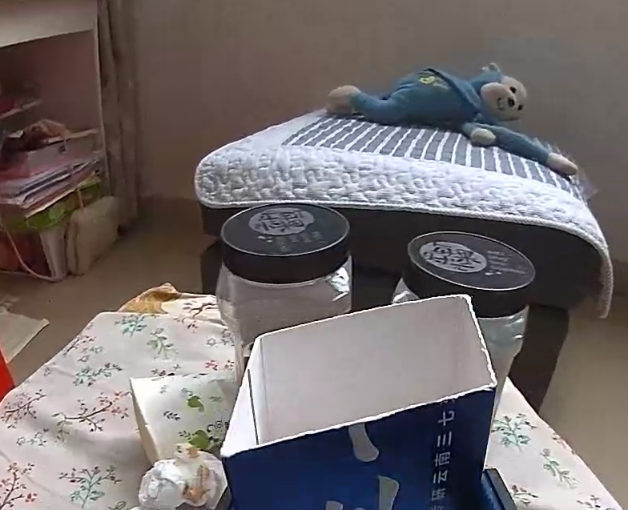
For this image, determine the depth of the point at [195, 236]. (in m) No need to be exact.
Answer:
1.39 meters
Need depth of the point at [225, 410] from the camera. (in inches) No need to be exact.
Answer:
14 inches
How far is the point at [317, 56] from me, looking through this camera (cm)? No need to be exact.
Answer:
116 centimeters
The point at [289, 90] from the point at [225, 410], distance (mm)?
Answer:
1007 millimeters
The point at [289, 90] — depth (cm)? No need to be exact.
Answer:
121 centimeters
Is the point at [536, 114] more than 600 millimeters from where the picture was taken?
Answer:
yes
